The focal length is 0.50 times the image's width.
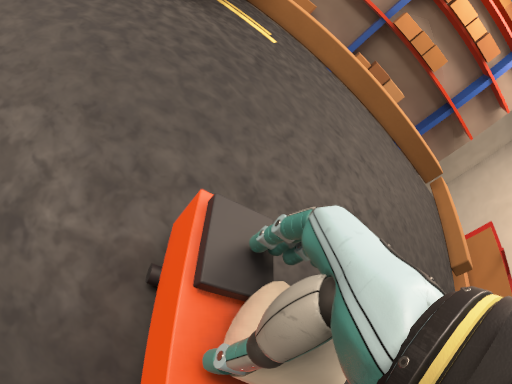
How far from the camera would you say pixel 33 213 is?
0.212 meters

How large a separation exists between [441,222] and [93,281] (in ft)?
5.837

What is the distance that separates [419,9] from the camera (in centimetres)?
172.7

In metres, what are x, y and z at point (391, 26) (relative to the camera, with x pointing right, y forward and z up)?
(1.285, 1.821, 1.569)

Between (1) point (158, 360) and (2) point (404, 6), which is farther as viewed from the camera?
(2) point (404, 6)

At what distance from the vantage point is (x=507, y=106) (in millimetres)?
1699

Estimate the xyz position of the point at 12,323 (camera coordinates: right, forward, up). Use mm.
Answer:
(-244, 146, -132)

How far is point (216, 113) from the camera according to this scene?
49.4 cm

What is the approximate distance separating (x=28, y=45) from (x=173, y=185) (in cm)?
40.5

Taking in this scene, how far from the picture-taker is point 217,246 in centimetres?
20.4

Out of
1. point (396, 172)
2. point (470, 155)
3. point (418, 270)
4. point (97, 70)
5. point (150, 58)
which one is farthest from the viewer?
point (470, 155)

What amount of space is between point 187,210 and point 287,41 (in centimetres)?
119.5

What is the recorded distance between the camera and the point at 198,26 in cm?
66.0

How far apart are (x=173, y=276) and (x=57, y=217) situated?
0.541ft

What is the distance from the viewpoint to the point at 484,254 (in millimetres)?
1273

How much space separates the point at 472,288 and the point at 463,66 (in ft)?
10.371

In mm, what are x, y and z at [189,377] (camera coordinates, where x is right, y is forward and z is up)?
(-47, 141, -130)

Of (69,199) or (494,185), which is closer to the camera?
(69,199)

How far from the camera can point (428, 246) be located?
952 millimetres

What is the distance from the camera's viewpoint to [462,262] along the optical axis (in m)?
1.037

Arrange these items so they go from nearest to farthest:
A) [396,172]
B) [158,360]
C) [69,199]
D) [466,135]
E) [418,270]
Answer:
[418,270], [158,360], [69,199], [396,172], [466,135]

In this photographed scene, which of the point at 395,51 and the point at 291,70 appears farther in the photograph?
the point at 395,51
